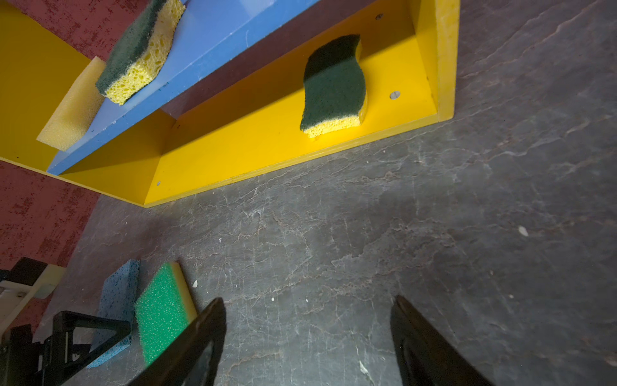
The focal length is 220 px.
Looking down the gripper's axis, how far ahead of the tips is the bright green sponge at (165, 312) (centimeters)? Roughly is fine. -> ~10 cm
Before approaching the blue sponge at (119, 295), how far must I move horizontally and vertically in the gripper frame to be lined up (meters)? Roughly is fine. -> Left by 0.29 m; down by 0.20 m
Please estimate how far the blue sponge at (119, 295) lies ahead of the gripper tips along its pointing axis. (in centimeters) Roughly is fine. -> ~16 cm
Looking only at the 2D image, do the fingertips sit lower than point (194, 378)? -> No
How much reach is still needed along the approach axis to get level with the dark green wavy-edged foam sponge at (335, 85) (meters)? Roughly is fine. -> ~0.19 m
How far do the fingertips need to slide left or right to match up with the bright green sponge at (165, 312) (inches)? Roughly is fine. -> Left by 6 in
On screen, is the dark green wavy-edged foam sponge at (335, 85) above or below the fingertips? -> Above
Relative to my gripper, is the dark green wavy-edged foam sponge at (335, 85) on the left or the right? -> Right
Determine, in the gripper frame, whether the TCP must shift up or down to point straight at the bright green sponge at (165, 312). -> Down
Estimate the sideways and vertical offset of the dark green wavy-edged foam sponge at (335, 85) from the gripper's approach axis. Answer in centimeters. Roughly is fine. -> Right by 3 cm; up by 8 cm
